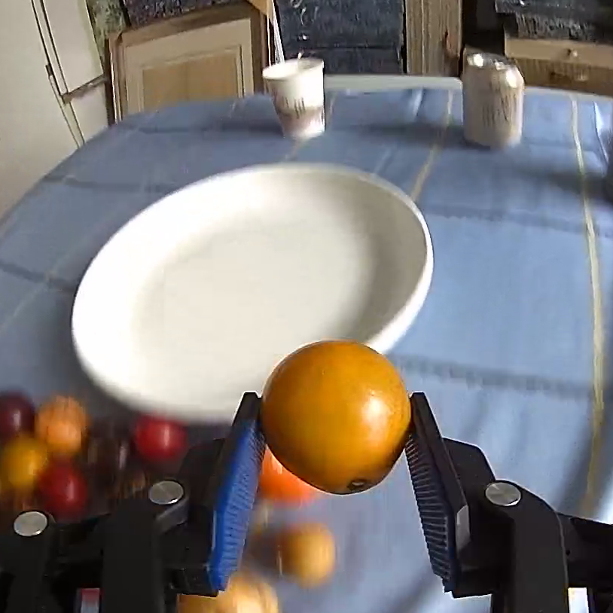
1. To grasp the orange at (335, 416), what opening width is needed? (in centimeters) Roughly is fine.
4 cm.
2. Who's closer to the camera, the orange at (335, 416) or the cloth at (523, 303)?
The orange.
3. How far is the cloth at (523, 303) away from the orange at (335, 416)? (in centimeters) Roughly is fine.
23 cm.
